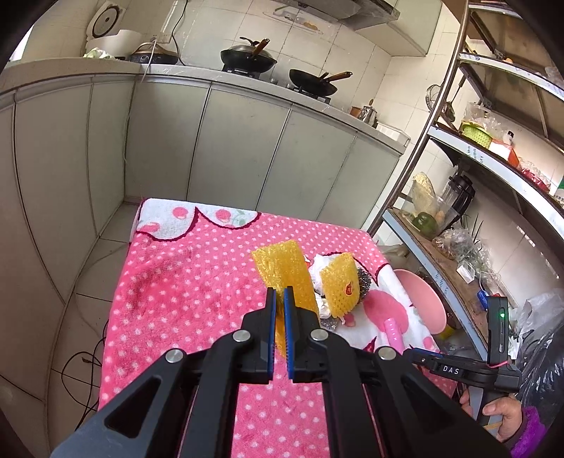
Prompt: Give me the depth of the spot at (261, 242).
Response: That's 38.6 centimeters.

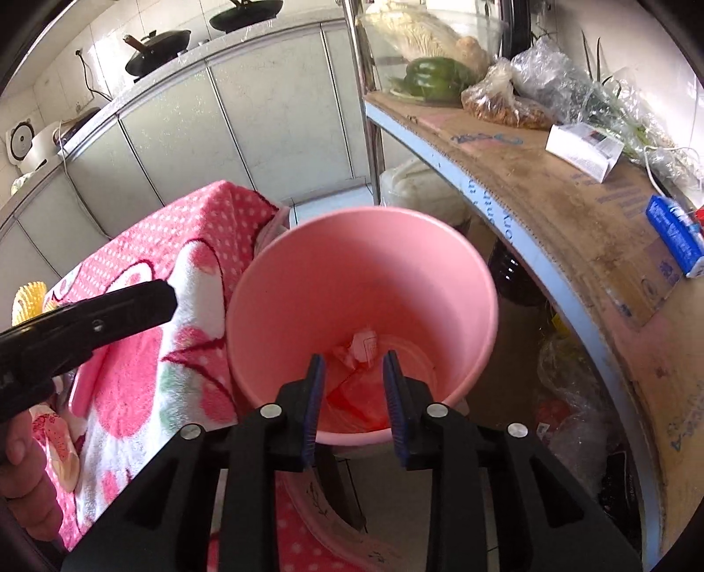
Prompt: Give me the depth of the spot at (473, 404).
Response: That's 41.6 centimeters.

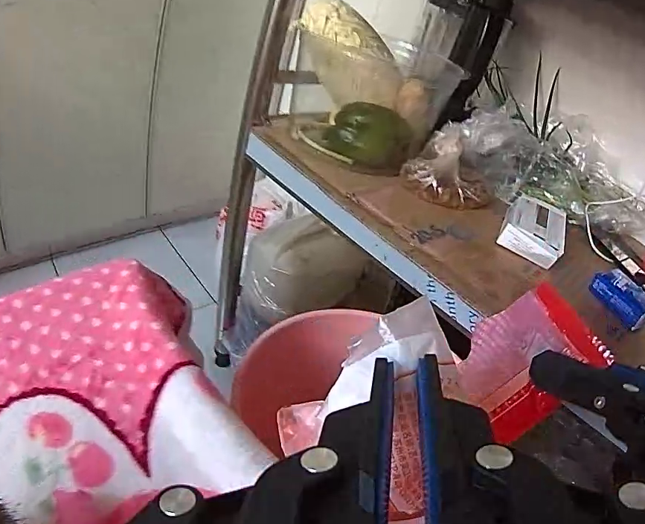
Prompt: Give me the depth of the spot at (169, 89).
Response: That's 98.1 centimeters.

